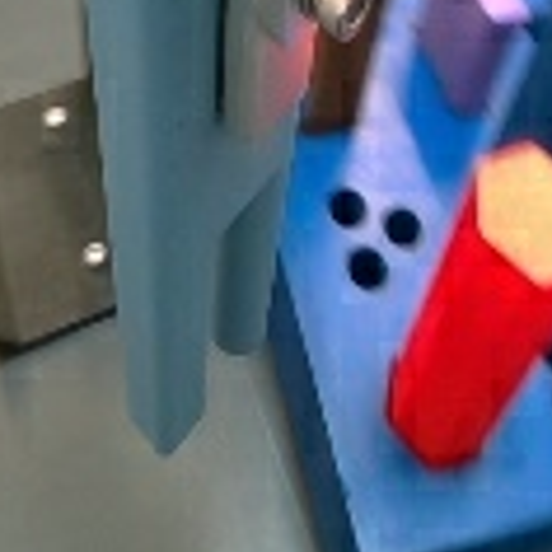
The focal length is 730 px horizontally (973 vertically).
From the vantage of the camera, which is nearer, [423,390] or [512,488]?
[423,390]

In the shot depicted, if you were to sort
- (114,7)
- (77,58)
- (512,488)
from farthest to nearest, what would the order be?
(77,58), (512,488), (114,7)

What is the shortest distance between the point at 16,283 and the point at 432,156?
21.5 cm

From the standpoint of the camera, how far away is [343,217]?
36.7 centimetres

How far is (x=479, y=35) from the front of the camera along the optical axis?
1.167ft

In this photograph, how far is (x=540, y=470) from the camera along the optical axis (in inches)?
12.26

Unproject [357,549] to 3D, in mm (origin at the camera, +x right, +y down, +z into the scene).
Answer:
(30, 77, 288)

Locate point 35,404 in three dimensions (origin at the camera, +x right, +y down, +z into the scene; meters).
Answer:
(-0.115, 0.046, 0.342)

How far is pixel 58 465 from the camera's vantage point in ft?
1.089

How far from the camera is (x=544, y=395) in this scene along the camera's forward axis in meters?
0.326

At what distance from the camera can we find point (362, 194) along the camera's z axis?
35.8 centimetres

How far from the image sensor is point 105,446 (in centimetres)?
33.9

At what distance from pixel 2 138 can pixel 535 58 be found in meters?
0.274

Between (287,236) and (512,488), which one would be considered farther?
(287,236)

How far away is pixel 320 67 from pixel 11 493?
0.666 ft

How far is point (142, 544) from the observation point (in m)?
0.324

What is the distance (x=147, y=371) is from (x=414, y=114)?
9.01 inches

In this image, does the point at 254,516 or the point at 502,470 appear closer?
the point at 502,470

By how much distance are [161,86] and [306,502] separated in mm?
238

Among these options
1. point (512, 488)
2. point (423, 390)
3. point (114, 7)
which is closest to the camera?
point (114, 7)

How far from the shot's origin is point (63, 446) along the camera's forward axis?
1.101 ft

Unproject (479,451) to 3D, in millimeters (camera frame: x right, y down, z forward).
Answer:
(79, 51, 307)

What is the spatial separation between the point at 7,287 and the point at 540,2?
0.322m
